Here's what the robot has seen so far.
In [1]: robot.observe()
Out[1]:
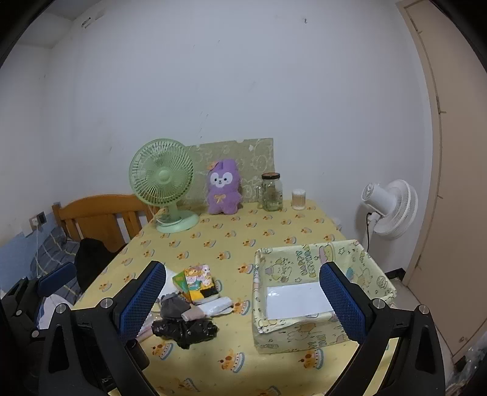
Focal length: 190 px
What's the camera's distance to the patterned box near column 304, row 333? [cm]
18.4 cm
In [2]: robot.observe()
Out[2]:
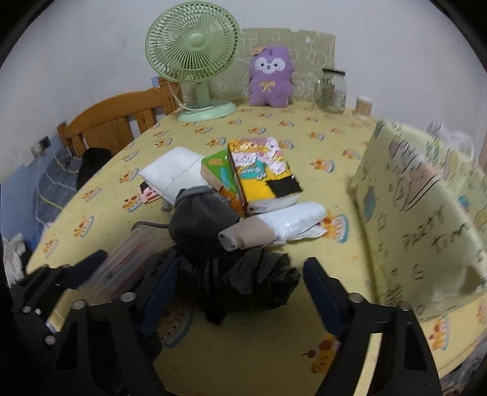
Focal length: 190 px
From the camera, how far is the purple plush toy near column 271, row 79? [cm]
44.1 cm
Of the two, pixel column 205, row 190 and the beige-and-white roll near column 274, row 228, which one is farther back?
pixel column 205, row 190
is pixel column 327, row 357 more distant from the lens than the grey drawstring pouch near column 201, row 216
no
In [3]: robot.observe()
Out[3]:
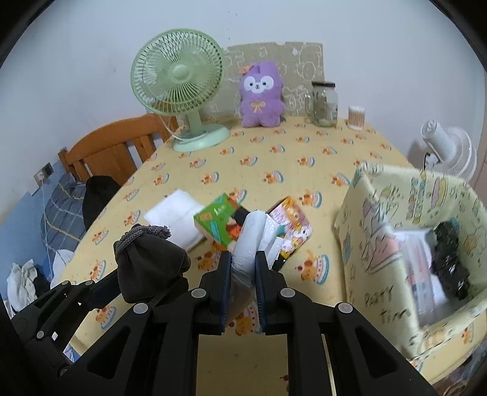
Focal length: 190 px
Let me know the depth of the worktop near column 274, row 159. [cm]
36.8 cm
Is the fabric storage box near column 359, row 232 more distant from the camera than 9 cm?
yes
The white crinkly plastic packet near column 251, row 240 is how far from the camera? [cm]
12.2 cm
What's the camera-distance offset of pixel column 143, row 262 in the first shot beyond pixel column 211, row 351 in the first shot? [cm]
23.4 cm
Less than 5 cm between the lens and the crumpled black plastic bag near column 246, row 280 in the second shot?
no
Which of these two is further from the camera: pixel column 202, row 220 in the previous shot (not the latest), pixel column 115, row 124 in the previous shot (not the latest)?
pixel column 115, row 124 in the previous shot (not the latest)
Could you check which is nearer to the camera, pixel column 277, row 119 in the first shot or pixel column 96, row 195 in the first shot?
pixel column 277, row 119 in the first shot
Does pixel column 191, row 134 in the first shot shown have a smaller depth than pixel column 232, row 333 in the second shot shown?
no
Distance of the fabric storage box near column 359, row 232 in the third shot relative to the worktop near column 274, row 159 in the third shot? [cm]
26.8 cm
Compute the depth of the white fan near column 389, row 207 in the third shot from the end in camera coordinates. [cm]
62.3 cm
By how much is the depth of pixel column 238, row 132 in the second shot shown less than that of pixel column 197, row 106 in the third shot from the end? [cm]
34.0 cm
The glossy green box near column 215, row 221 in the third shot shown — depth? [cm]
20.8 cm
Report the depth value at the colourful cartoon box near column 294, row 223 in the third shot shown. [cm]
19.6 cm
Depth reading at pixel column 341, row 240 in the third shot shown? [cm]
18.7 cm
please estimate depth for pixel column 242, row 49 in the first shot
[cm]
58.7 cm
